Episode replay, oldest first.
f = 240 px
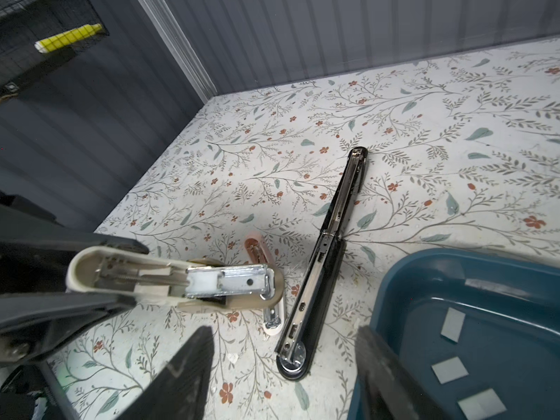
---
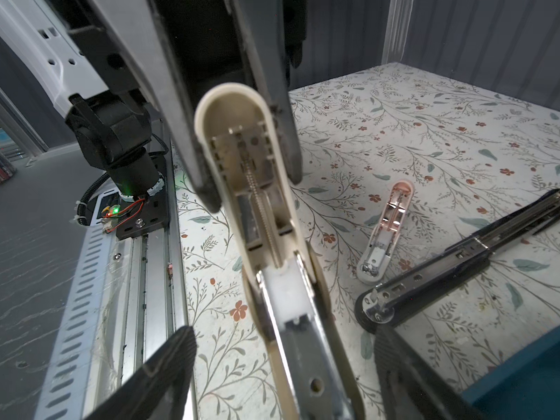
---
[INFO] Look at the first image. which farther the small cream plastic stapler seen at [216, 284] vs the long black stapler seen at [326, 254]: the long black stapler
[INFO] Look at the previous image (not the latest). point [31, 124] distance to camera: 0.508 m
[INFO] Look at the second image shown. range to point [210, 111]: 0.065 m
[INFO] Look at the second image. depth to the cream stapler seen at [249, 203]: 0.079 m
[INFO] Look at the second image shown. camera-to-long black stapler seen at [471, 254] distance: 0.226 m
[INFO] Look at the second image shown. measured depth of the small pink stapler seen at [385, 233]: 0.263 m
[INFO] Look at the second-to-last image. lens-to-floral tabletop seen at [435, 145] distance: 0.328 m
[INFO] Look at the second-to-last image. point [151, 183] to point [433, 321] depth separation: 0.397 m
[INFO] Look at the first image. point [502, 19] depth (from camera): 0.390 m
